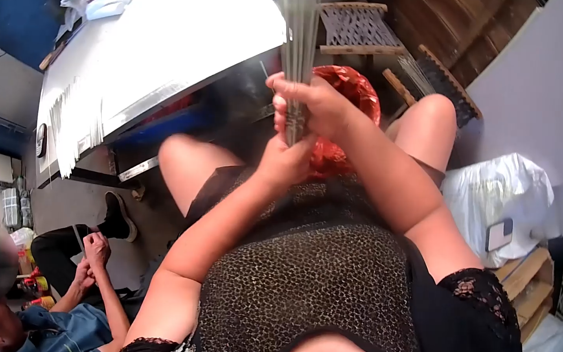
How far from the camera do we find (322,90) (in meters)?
0.306

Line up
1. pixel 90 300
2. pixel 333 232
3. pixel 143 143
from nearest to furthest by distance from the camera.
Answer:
1. pixel 333 232
2. pixel 90 300
3. pixel 143 143

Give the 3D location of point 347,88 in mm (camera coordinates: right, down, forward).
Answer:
(196, -249, 654)

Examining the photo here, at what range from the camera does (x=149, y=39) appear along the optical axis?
1.498 ft

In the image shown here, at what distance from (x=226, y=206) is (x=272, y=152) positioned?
0.104 metres

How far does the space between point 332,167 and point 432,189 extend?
0.329m

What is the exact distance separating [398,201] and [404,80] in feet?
1.638

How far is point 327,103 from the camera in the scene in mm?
301

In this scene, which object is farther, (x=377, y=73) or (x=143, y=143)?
(x=143, y=143)

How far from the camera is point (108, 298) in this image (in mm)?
448

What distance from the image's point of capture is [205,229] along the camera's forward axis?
332mm

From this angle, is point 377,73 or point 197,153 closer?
point 197,153

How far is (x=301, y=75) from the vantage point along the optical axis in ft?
1.026

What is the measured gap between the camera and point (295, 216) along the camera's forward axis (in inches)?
15.94

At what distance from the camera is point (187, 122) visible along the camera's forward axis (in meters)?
0.856

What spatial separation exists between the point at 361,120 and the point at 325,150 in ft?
0.952

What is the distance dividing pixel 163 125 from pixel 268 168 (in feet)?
2.258

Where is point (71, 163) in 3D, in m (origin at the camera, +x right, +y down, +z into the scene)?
(-0.530, -0.015, 0.443)

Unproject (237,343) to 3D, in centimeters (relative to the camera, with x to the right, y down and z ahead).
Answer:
(-3.5, 15.2, 17.6)

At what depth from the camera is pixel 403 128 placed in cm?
47.0

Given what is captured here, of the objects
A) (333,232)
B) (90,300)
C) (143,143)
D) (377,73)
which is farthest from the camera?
(143,143)

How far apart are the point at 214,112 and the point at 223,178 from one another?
1.736ft
